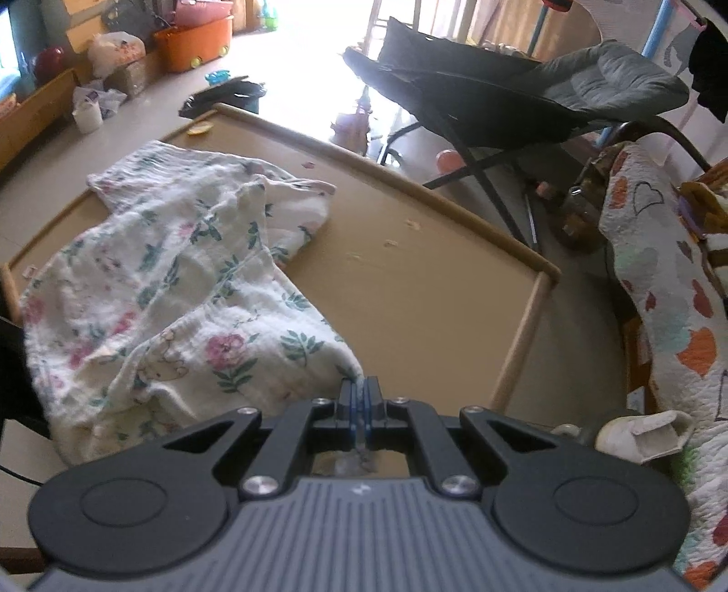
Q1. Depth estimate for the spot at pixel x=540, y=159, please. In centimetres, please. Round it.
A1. 107 centimetres

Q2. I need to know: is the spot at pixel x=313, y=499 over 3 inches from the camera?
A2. no

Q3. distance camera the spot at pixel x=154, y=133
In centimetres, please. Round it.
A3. 114 centimetres

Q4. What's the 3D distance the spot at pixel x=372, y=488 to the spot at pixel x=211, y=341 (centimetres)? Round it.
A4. 12 centimetres

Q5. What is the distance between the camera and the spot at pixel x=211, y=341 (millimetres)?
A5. 152 millimetres

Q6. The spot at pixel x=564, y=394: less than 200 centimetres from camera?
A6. yes

